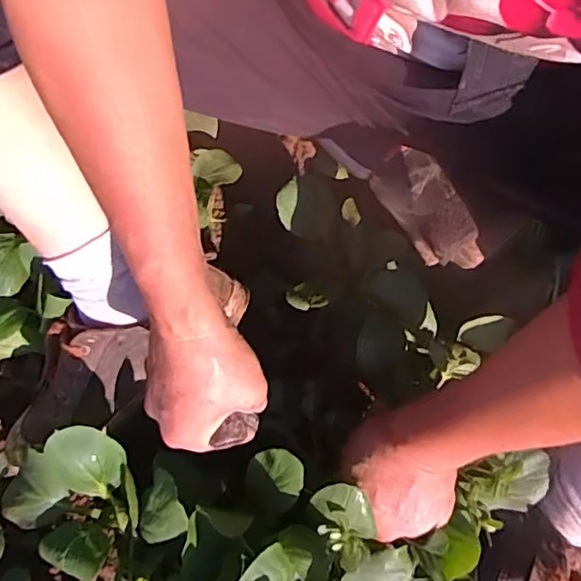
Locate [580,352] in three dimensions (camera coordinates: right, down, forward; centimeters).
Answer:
(12.6, 2.7, 25.2)

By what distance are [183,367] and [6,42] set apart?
0.224 m

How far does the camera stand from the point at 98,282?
17.00 inches

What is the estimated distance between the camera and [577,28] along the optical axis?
0.152 m

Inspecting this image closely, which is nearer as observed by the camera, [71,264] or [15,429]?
[71,264]

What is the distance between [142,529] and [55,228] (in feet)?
0.731

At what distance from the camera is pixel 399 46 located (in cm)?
25.3

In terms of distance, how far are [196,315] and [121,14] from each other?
155 mm

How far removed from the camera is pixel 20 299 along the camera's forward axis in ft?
1.644

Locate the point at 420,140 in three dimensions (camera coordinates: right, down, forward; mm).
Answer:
(100, -116, 447)

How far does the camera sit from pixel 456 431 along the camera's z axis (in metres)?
0.324

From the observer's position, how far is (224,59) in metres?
0.340

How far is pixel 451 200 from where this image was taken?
43.3 centimetres

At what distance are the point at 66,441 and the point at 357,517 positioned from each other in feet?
0.674

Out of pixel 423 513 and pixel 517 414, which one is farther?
pixel 423 513

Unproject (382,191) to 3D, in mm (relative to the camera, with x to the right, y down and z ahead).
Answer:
(72, -77, 453)

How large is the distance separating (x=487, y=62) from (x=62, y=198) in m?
0.294

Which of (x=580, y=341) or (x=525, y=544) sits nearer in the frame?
(x=580, y=341)

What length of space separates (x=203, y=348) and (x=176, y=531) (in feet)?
0.472

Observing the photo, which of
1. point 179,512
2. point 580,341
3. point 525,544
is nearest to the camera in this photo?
point 580,341

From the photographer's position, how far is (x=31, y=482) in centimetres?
43.6

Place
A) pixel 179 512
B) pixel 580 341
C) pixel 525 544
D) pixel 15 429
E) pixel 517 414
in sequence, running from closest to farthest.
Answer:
pixel 580 341 → pixel 517 414 → pixel 179 512 → pixel 525 544 → pixel 15 429

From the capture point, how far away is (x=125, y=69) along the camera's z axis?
272 mm
